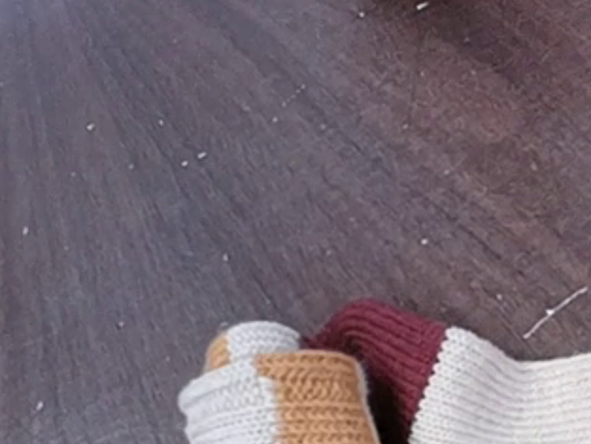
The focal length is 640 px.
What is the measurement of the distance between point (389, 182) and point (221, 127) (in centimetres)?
6.3

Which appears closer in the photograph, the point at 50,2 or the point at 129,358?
the point at 129,358

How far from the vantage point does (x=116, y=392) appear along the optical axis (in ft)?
0.478

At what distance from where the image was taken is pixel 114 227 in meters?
0.185

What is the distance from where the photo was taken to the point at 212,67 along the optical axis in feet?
0.742

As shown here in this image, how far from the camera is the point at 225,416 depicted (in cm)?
9.6

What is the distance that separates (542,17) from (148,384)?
6.38 inches

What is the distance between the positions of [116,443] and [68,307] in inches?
1.88

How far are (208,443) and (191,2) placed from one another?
21.7cm

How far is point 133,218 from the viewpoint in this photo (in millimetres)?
185

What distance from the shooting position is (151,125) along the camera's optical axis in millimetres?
213

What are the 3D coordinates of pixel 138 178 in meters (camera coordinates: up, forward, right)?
(0.014, 0.196, -0.049)

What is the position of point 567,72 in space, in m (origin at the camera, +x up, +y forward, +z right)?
(0.045, 0.171, 0.078)

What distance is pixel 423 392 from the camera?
0.341 feet

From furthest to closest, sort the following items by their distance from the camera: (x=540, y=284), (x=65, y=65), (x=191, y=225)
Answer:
(x=65, y=65) → (x=191, y=225) → (x=540, y=284)

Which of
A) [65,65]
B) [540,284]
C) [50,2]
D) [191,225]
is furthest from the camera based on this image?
[50,2]

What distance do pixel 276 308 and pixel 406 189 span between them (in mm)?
44

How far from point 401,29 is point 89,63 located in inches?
5.27

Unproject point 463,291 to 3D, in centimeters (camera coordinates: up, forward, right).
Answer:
(-1.5, 13.5, 3.6)

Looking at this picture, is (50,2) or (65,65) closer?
(65,65)

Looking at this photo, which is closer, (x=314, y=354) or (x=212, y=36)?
(x=314, y=354)

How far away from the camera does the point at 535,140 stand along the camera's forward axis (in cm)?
15.8

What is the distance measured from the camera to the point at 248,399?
0.313 ft
